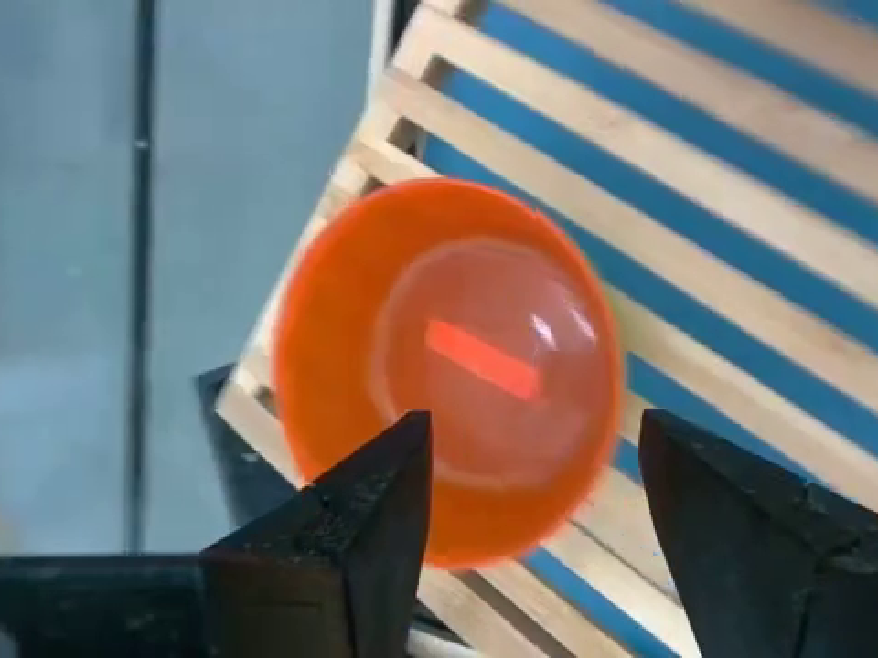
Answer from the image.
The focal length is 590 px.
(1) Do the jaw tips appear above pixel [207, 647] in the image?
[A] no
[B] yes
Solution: B
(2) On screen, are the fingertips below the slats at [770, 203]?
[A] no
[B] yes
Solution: B
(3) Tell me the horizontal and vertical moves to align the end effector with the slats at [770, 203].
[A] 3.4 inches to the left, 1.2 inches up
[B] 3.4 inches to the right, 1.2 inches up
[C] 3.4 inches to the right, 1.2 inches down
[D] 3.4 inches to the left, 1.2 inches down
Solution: B
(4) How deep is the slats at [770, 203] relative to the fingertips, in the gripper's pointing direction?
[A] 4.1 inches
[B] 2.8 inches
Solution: A
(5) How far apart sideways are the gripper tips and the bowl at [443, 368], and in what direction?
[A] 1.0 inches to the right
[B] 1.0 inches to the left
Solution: B
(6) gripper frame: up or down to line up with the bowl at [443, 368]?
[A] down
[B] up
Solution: A
